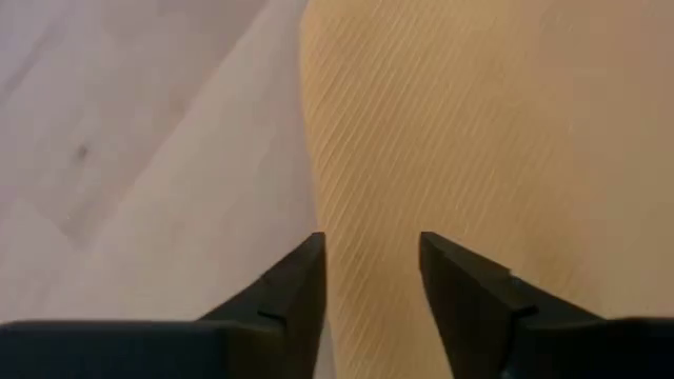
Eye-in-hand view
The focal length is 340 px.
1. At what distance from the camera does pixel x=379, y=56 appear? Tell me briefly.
The distance from the camera to pixel x=379, y=56 is 15.0 cm.
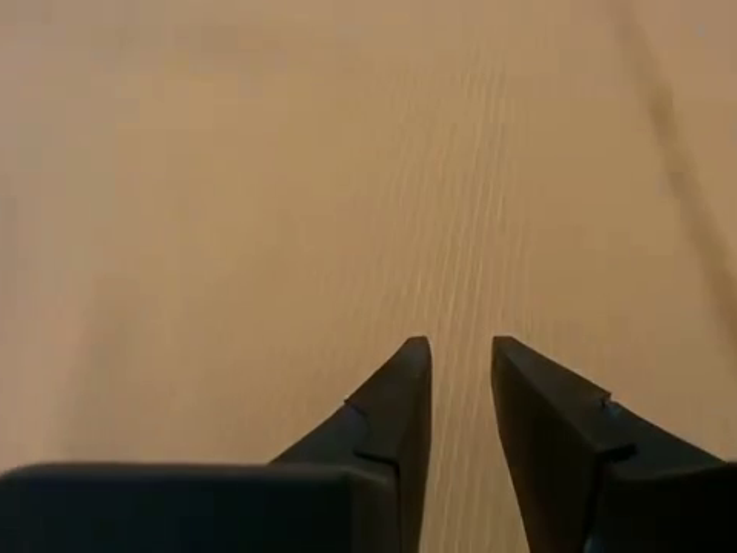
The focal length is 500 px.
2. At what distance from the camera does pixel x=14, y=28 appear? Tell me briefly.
The distance from the camera to pixel x=14, y=28 is 21.1 cm.
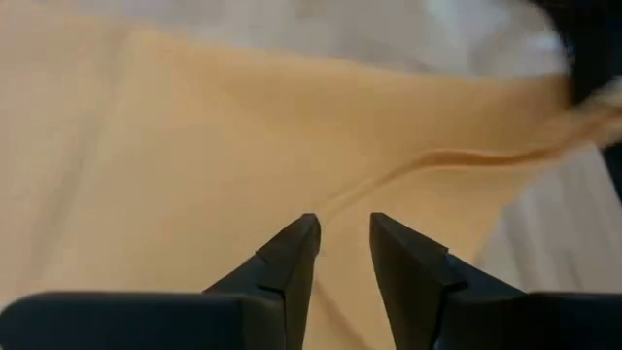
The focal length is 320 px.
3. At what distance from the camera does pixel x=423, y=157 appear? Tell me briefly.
The distance from the camera to pixel x=423, y=157 is 27.1 cm.
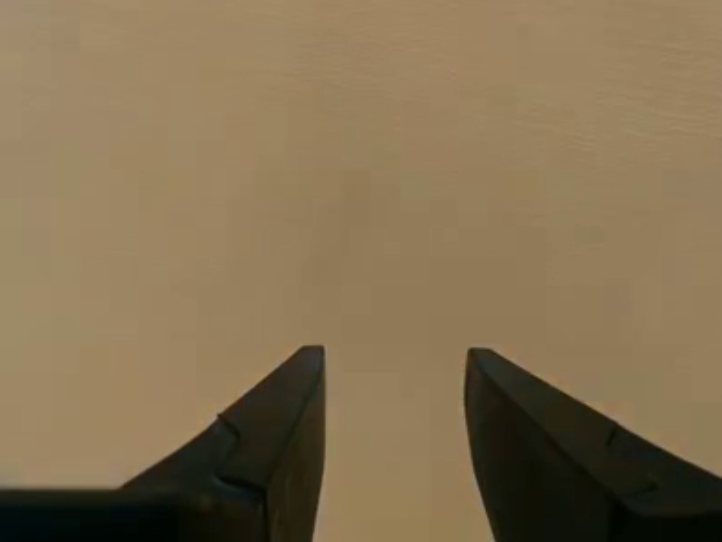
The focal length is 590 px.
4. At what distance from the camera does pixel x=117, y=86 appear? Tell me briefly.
The distance from the camera to pixel x=117, y=86 is 18.1 cm.
